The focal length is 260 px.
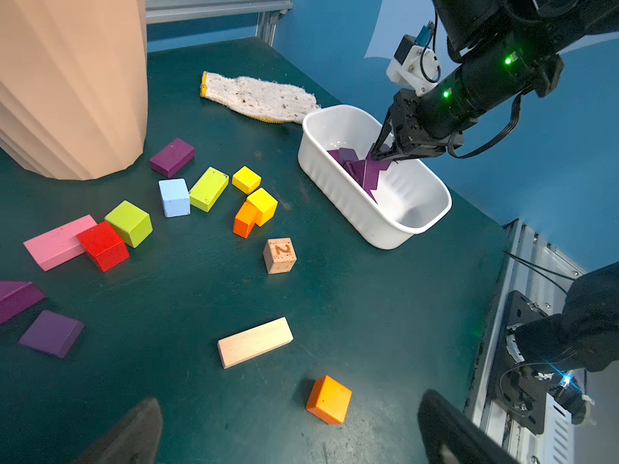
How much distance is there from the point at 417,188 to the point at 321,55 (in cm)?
38.6

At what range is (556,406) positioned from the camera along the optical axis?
0.357 m

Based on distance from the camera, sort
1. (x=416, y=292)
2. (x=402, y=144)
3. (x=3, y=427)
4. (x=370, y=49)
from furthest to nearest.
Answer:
(x=370, y=49), (x=416, y=292), (x=402, y=144), (x=3, y=427)

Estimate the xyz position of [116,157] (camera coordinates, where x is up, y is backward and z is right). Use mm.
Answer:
(81, -292, -226)

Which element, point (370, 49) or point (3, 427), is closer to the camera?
point (3, 427)

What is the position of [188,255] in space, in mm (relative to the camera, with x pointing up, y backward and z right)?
(-26, -287, -139)

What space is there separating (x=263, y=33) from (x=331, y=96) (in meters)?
0.229

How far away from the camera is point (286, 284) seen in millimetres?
313

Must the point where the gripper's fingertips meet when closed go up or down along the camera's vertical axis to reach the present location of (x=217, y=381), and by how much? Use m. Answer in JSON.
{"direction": "down", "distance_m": 0.075}

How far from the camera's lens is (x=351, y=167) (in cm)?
44.2

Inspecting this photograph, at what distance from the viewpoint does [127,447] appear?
2.63 inches

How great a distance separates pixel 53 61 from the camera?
194 mm

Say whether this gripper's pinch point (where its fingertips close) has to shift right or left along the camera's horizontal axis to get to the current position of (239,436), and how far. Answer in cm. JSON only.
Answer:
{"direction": "left", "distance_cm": 5.5}

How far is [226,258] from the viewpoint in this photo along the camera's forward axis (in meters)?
0.302

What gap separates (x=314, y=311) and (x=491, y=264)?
1.201ft

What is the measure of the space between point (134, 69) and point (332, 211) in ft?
0.945

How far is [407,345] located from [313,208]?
0.215 m

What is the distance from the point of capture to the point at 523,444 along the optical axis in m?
0.313

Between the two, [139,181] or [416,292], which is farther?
[416,292]

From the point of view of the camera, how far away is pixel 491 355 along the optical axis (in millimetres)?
369

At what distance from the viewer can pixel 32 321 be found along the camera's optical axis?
202 millimetres

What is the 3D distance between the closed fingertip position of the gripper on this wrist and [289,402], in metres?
0.183

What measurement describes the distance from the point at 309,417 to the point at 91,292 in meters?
0.240

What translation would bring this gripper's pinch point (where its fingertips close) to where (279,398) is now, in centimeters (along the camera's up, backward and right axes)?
(-9.5, -15.2, -2.2)

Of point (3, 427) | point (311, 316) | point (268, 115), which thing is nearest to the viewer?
point (3, 427)

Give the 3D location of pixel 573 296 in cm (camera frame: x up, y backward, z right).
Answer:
(-7.4, -33.8, 31.7)
